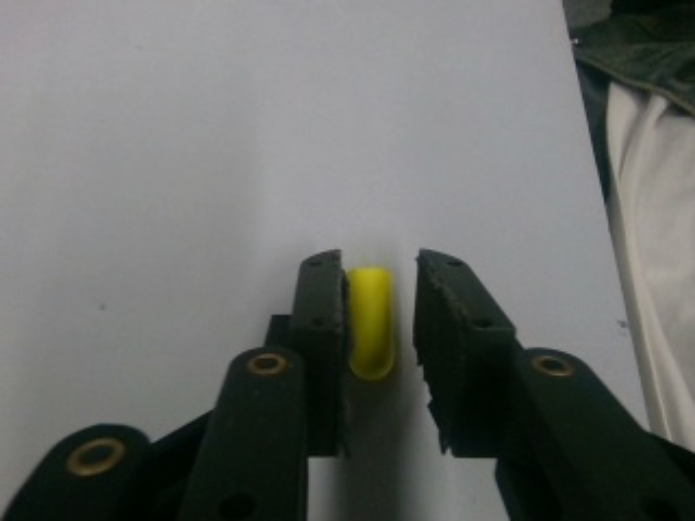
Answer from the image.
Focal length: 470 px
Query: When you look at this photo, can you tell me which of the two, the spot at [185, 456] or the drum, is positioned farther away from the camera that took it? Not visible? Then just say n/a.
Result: n/a
